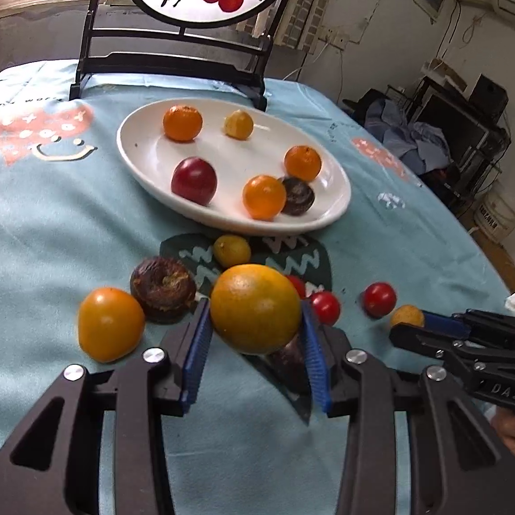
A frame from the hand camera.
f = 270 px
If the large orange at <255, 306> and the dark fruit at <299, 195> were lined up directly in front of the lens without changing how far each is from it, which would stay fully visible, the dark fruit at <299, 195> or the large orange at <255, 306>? the large orange
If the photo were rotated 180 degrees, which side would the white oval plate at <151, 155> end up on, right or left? right
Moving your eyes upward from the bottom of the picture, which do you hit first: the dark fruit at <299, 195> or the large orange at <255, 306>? the large orange
